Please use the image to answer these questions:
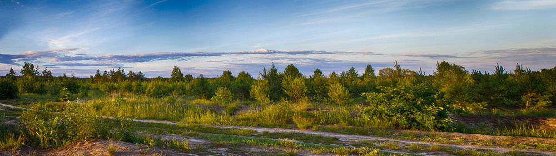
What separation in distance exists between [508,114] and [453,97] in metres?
2.54

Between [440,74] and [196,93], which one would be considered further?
[196,93]

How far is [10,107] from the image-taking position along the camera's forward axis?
16.4m

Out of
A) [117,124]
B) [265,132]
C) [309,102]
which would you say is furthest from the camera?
[309,102]

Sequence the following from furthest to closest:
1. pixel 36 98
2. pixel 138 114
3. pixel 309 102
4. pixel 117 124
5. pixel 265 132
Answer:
1. pixel 36 98
2. pixel 309 102
3. pixel 138 114
4. pixel 265 132
5. pixel 117 124

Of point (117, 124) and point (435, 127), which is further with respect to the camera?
point (435, 127)

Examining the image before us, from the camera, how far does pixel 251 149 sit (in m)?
6.70

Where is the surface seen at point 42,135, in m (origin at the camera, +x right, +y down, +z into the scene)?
(-5.36, 1.31, 6.04)

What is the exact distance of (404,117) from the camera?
10.8m

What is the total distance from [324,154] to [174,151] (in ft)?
11.3

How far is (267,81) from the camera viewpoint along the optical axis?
70.9 ft

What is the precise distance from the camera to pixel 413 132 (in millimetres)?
9727

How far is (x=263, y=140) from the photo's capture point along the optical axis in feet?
25.9

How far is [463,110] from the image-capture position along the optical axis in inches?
456

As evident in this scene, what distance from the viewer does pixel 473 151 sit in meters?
6.49

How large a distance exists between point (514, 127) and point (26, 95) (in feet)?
128

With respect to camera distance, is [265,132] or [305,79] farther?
[305,79]

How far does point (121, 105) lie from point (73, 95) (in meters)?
14.2

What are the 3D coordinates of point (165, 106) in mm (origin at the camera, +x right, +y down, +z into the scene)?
(-7226, 1811, 17094)

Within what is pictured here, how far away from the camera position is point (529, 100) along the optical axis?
14992 millimetres

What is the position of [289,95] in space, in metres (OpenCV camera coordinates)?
(0.89, 1.37, 20.69)

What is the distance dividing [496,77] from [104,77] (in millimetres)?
84796

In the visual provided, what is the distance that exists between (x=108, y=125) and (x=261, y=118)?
25.0 feet
